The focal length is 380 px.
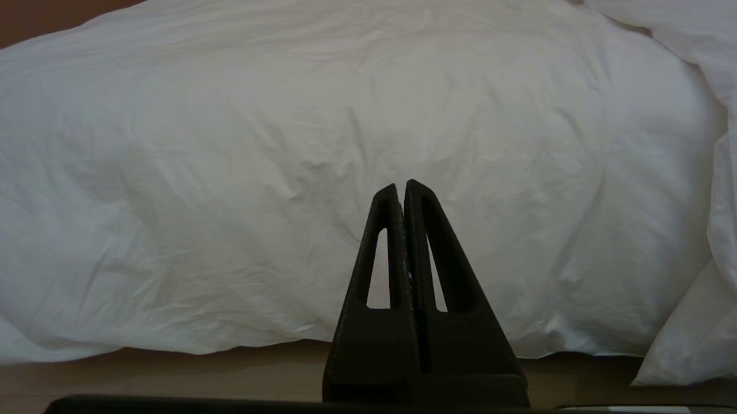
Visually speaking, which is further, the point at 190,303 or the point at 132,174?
the point at 190,303

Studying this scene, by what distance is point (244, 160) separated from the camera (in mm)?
465

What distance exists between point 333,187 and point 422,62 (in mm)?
217

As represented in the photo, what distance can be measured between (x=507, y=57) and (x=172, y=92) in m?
0.448

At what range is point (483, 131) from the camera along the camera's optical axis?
0.466m

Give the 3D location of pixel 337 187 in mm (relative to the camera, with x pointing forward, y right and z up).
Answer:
(472, -39, 31)

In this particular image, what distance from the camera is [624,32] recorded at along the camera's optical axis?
52.1 centimetres

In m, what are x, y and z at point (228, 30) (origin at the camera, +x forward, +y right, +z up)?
(0.683, -0.256, 0.332)

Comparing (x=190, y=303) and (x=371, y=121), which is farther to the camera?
(x=190, y=303)

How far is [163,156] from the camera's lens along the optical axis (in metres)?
0.467

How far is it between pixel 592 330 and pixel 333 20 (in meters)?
0.688

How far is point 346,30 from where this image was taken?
662 millimetres

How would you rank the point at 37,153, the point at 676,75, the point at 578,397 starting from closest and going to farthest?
the point at 676,75
the point at 37,153
the point at 578,397

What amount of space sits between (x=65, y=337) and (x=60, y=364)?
0.507 ft

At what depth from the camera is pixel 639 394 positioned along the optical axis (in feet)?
1.839

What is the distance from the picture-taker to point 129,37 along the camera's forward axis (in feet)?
2.232

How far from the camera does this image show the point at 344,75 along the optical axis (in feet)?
1.671

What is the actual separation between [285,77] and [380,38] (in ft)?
0.625

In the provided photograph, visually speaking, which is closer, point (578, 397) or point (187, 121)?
point (187, 121)

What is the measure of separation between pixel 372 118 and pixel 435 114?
8.0 cm

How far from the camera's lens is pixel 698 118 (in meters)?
0.432

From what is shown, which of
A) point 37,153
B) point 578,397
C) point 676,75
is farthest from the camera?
point 578,397

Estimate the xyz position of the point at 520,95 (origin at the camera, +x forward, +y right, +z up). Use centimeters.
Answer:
(47.0, 19.1, 14.7)
